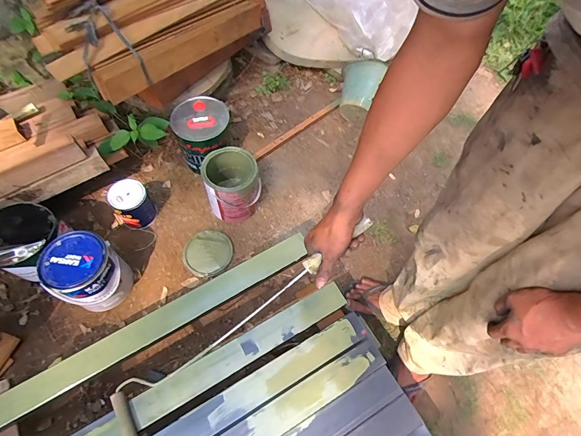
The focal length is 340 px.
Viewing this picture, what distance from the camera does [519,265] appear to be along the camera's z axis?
1.751 ft

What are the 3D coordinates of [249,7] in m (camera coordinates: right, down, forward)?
(-0.138, -0.717, 1.160)

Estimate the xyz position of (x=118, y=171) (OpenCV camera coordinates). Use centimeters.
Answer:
(-60.1, -16.3, 118.9)

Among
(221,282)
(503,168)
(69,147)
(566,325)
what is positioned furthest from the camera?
(69,147)

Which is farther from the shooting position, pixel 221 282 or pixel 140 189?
pixel 140 189

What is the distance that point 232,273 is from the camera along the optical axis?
0.764 m

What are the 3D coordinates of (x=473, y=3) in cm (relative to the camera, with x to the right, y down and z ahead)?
(15.3, -17.9, 28.4)

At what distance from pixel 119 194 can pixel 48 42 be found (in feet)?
1.443

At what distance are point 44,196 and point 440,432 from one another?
1289 mm

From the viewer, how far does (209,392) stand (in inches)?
25.89

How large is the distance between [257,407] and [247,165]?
72.5 centimetres

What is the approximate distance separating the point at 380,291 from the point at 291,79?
97.7 centimetres

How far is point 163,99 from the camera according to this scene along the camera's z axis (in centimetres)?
116.2

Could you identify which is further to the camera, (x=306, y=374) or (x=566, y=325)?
(x=306, y=374)

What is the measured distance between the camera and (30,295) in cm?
100.4

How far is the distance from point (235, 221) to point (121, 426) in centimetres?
64.7

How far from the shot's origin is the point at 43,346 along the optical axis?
3.121 feet

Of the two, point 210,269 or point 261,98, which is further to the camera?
point 261,98

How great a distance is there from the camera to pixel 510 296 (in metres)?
0.527

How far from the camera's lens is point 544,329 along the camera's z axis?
1.599 ft

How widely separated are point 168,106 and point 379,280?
3.079 ft

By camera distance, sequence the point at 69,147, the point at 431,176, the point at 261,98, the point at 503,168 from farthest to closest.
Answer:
the point at 261,98
the point at 431,176
the point at 69,147
the point at 503,168

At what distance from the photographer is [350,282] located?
3.482 ft
